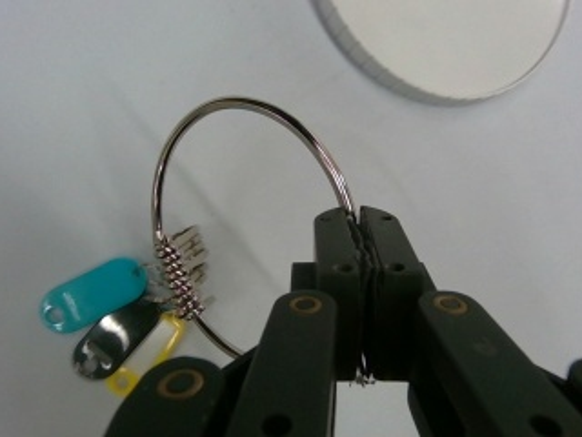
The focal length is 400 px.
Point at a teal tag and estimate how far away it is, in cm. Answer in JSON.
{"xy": [102, 290], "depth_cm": 17.5}
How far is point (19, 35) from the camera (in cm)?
17.0
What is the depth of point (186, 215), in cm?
19.4
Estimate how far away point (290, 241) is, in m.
0.210
